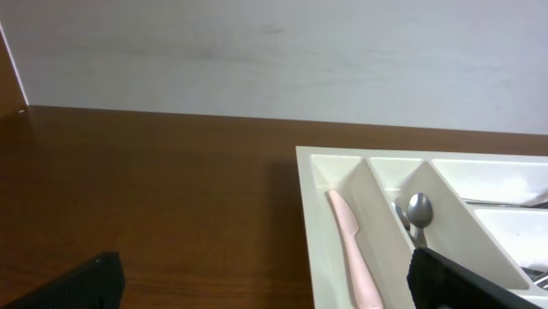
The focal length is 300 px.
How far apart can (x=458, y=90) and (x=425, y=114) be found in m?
0.07

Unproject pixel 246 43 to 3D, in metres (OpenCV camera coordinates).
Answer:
(-0.052, -0.208, 0.568)

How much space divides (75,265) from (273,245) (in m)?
0.20

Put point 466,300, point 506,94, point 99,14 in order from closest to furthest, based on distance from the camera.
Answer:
point 466,300, point 99,14, point 506,94

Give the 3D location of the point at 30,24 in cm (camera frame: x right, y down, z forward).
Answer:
(-46.4, -24.7, 56.5)

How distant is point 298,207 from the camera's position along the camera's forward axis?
1.268 ft

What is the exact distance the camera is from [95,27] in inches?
22.19

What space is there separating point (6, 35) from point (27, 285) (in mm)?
550

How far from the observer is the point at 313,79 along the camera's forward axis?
595 millimetres

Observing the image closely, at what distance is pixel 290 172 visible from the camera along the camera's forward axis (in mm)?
460

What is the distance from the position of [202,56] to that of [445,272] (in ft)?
1.90

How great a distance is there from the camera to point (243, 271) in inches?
11.68

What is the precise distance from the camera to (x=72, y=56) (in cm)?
59.0

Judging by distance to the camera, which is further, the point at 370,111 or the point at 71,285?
the point at 370,111

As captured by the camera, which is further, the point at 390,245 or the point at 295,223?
the point at 295,223

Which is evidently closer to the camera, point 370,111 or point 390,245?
point 390,245

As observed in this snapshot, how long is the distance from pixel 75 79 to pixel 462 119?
79.8 cm

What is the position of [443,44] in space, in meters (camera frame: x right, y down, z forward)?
(0.308, -0.200, 0.554)

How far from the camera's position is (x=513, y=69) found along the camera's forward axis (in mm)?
569

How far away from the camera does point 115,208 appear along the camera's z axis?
1.209 ft

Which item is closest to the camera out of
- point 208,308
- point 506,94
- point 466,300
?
point 466,300

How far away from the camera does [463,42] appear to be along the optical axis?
551 mm

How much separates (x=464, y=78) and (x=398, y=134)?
0.532 feet
